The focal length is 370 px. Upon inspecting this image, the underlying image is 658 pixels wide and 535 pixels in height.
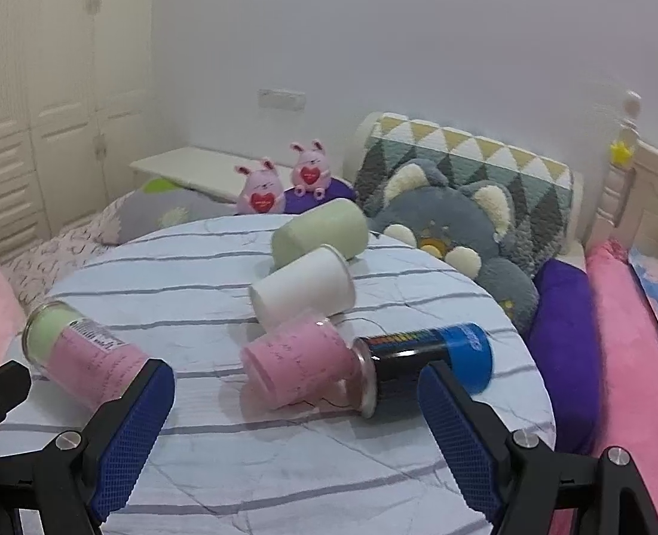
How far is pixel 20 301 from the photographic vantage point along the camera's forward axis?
915mm

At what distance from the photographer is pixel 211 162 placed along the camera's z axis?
1.63 m

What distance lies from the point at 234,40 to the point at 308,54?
0.42 m

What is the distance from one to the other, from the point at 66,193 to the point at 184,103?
82.0 centimetres

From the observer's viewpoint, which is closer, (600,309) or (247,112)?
(600,309)

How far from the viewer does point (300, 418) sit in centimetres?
27.8

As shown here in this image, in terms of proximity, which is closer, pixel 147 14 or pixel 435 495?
pixel 435 495

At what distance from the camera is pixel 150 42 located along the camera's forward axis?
1668 mm

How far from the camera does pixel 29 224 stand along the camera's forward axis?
1442mm

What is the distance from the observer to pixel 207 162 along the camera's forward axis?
1603mm

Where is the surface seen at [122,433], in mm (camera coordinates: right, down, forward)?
(-50, 42, 75)

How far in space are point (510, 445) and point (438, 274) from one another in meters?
0.42

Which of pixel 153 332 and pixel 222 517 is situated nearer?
pixel 222 517

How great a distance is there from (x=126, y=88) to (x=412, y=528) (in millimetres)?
2237

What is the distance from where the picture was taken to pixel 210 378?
0.991 feet

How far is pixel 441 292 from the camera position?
44.8 centimetres

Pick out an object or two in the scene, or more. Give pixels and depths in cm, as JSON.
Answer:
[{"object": "grey plush toy", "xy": [457, 225], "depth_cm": 91.8}, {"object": "white cup", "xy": [305, 287], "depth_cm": 34.5}, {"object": "pale green cup", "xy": [320, 232], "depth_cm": 43.3}, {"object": "pink cup", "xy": [296, 365], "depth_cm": 26.5}, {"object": "round striped table", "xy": [290, 494], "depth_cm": 21.8}]

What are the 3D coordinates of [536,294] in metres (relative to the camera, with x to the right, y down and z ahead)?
(0.499, 0.063, 0.780)
